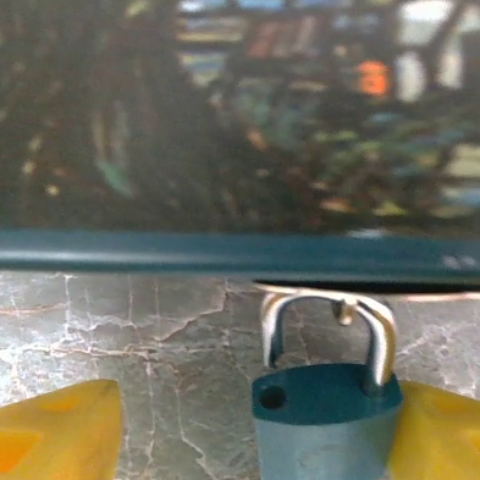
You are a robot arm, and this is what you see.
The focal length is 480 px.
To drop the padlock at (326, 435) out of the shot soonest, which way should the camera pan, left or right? Left
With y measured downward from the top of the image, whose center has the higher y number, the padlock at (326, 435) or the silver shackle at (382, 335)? The padlock
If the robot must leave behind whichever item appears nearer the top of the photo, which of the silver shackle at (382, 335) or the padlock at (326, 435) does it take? The padlock
